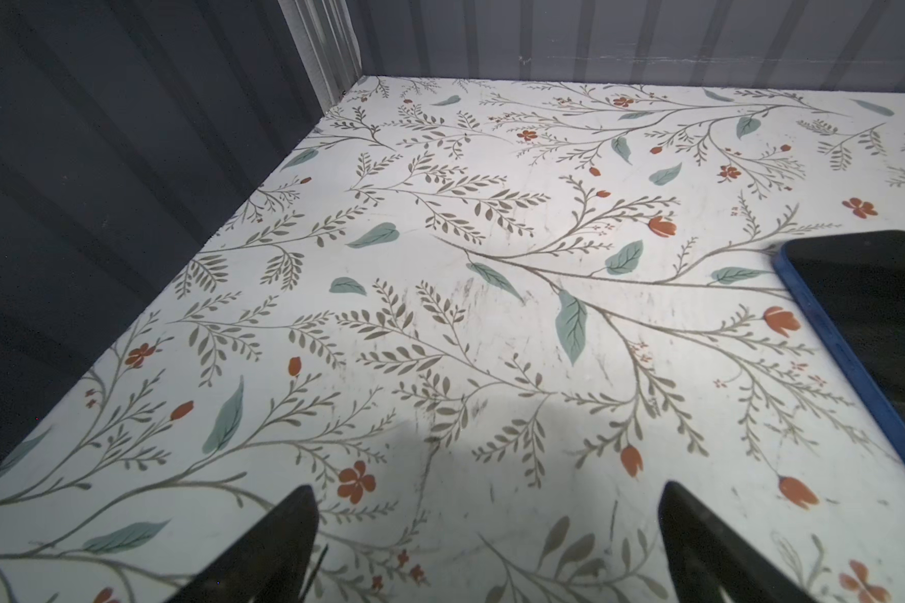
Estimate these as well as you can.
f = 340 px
**How far to the side of the end effector does the blue-rimmed phone lie?**
right by 18.0 centimeters

**My hand camera: how far up or down to the blue-rimmed phone from my aim?**
up by 2.1 centimeters

**Project the fingertip-to-blue-rimmed phone vector onto the approach axis: how long is it?**
7.6 centimeters

